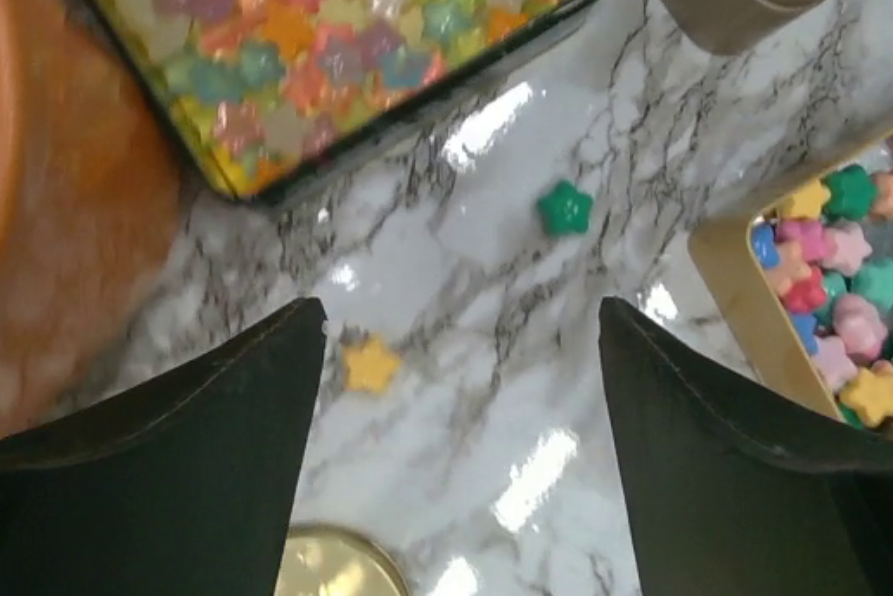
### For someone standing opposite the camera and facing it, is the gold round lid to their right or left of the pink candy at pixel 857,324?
right

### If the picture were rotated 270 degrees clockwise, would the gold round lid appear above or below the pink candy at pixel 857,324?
below

